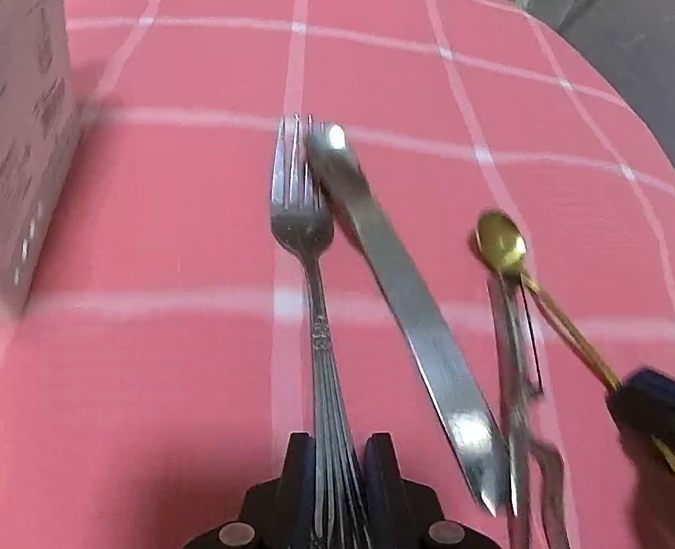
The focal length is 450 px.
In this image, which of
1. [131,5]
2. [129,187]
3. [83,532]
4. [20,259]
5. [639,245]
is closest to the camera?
[83,532]

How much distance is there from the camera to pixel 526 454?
0.137 m

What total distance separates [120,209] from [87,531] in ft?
0.392

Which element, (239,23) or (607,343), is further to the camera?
(239,23)

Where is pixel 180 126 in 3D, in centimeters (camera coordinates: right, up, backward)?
(-7.3, 7.2, -19.7)

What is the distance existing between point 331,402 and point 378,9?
28.9 cm

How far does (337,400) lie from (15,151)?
0.134 meters

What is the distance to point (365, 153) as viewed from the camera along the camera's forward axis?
0.691 feet

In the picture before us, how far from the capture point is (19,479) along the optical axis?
3.83 inches

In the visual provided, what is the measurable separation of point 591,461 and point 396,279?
0.105 m

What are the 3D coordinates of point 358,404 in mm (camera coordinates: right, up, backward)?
(6, -40, -135)

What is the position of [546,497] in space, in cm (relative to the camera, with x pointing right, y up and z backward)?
(7.4, -7.6, -13.2)

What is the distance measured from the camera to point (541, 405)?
0.500ft

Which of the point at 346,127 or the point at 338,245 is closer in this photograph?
the point at 338,245

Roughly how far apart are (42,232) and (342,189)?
0.398 ft

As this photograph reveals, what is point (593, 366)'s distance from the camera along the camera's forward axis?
167 mm

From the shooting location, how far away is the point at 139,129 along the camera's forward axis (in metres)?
0.192

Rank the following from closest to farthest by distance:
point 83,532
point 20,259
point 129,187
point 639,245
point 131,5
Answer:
point 83,532 → point 20,259 → point 129,187 → point 639,245 → point 131,5

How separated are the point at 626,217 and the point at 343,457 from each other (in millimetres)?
209

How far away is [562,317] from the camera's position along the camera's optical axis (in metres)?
0.173

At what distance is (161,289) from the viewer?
14.6 centimetres

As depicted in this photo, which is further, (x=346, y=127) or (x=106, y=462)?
(x=346, y=127)

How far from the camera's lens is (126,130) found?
19.0cm
